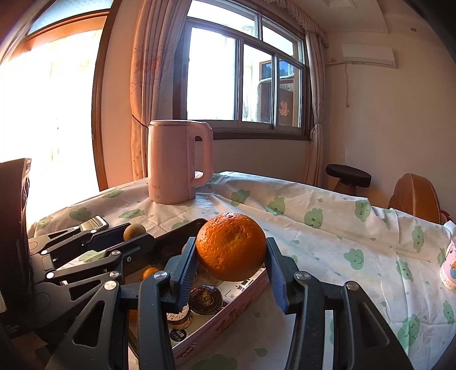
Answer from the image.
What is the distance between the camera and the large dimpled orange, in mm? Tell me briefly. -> Around 96 millimeters.
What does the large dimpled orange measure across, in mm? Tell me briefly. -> 42 millimeters wide.
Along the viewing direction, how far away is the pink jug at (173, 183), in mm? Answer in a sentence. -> The pink jug at (173, 183) sits about 425 millimeters away.
